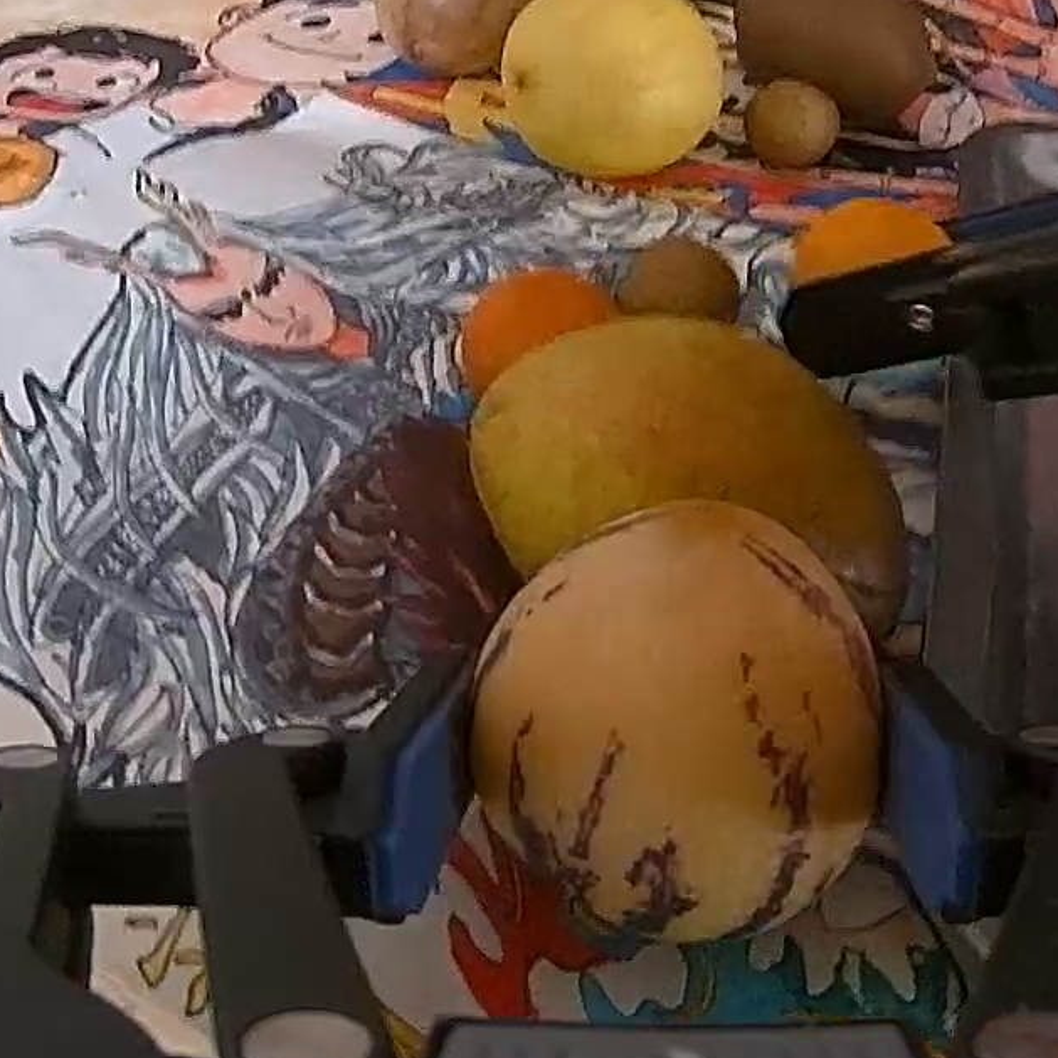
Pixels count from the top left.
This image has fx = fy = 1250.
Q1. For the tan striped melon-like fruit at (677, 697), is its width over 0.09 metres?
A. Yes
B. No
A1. B.

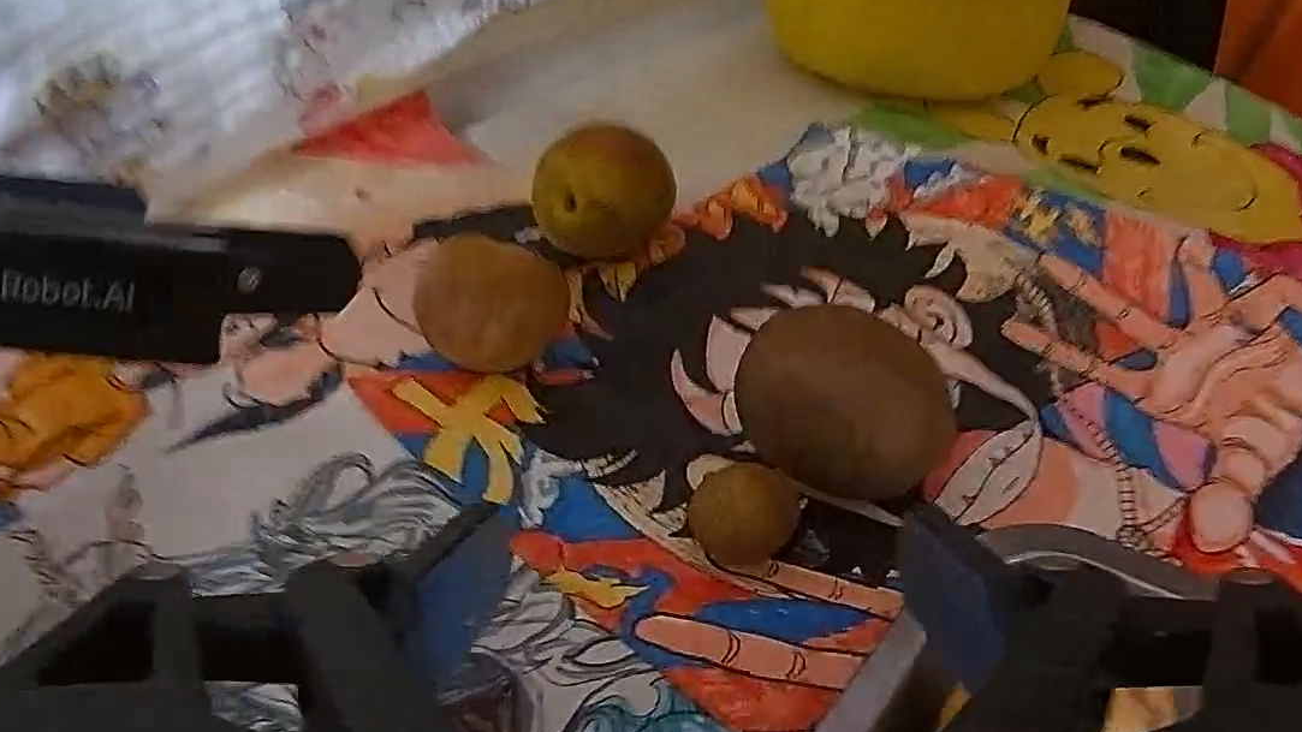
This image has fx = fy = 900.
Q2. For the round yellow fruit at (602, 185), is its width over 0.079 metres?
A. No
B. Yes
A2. A.

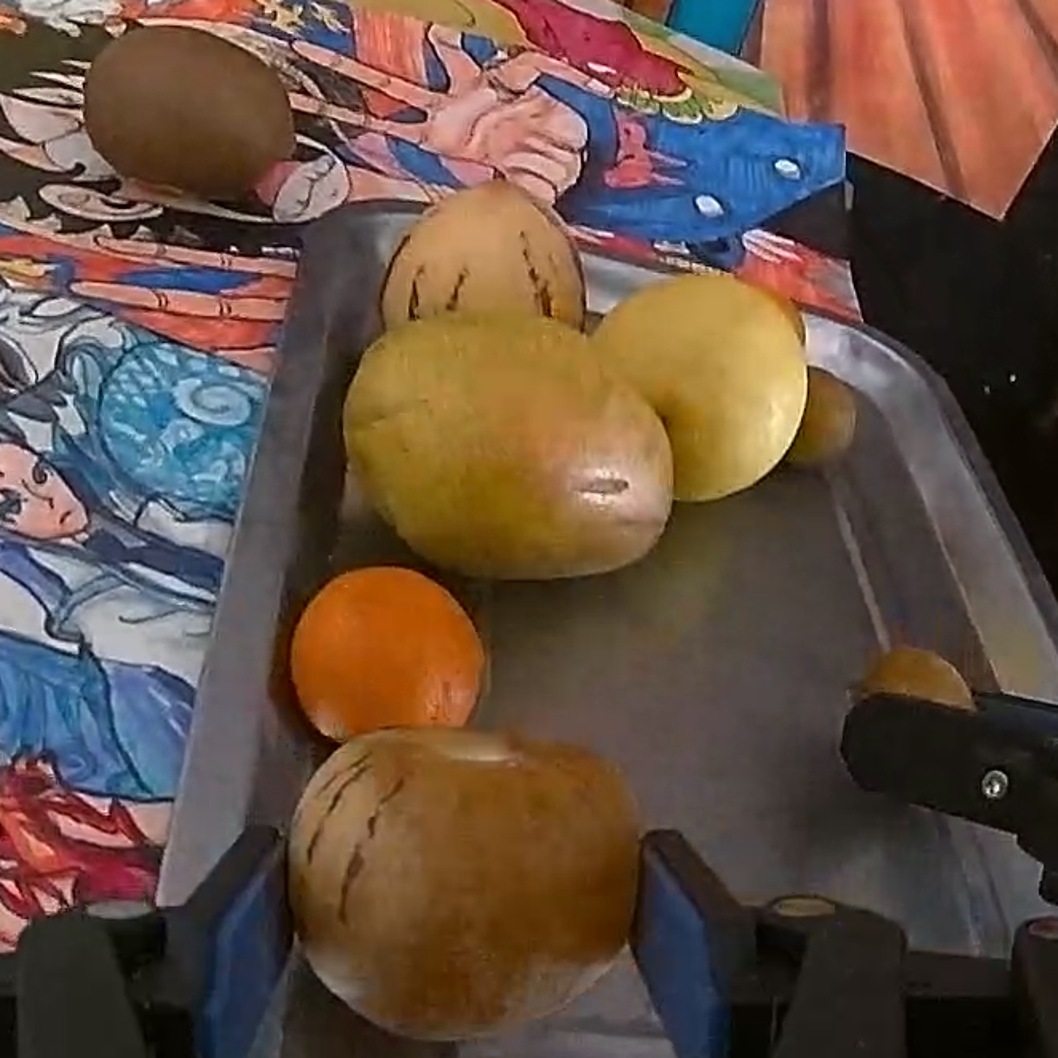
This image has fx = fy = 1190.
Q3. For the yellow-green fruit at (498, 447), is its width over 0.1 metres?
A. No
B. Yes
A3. A.

